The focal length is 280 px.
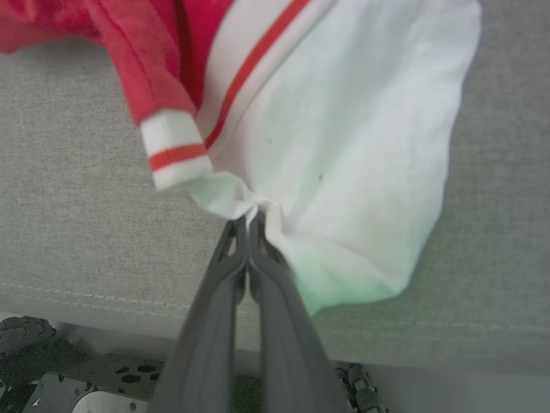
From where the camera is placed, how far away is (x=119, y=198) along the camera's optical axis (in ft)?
0.41

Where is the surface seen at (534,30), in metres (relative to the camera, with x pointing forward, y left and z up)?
(0.097, -0.087, 0.059)

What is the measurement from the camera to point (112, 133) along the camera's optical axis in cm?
11.8

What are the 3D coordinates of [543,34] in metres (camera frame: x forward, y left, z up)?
(0.096, -0.090, 0.058)

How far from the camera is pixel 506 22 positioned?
98mm

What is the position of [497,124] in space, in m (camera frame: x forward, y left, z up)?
(0.099, -0.074, 0.027)

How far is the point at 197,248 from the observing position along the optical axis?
124 mm

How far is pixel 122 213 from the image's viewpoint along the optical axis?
0.412ft

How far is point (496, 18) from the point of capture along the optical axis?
3.86 inches

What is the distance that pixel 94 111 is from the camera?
11.8cm

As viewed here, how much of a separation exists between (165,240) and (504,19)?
0.15 metres

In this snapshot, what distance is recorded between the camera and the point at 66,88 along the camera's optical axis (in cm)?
11.9

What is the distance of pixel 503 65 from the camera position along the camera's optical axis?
9.8 cm
